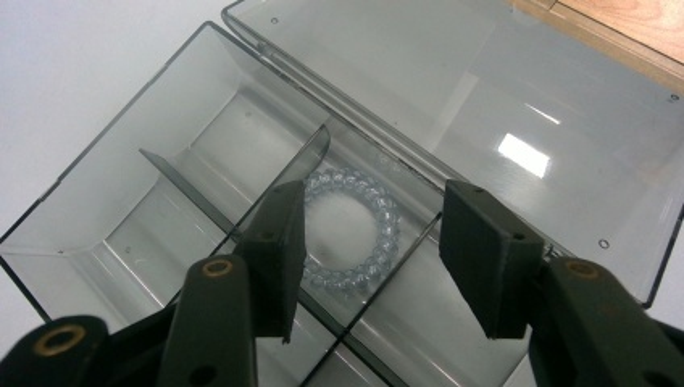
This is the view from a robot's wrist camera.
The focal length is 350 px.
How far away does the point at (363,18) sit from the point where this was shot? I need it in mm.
183 mm from the camera.

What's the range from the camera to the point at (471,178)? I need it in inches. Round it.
The depth is 6 in.

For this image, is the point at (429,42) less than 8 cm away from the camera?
no

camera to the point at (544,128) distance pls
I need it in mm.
The point at (544,128) sits about 160 mm away.

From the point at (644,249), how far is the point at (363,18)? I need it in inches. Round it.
Just about 7 in.

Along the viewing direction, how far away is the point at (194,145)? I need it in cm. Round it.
The depth is 18 cm.

